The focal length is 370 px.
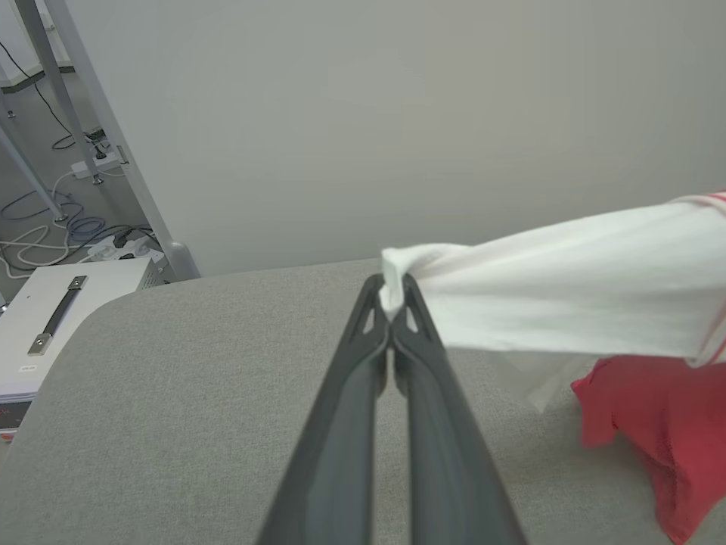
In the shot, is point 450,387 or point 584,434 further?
point 584,434

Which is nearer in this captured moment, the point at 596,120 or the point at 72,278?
the point at 596,120

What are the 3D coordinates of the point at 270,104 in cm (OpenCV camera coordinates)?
(-14.6, -26.7, 57.6)

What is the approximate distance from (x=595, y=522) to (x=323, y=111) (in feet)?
1.995

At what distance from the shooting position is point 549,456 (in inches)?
13.10

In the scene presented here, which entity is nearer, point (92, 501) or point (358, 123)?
point (92, 501)

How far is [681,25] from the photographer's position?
50.4cm

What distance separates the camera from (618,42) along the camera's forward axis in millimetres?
523

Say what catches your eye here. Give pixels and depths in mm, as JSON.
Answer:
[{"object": "white box", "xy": [36, 332], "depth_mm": 713}]

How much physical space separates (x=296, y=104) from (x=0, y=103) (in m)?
2.785

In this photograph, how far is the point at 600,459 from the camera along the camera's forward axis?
329mm

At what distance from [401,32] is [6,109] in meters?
2.768

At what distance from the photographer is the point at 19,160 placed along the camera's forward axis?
44.20 inches

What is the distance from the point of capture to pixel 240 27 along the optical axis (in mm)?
498

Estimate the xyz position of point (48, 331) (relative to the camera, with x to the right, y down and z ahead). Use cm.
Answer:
(-60.5, 11.4, 71.4)

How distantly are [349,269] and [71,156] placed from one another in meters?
1.754

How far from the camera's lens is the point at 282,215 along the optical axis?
2.392 feet

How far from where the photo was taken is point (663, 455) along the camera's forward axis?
0.958 ft
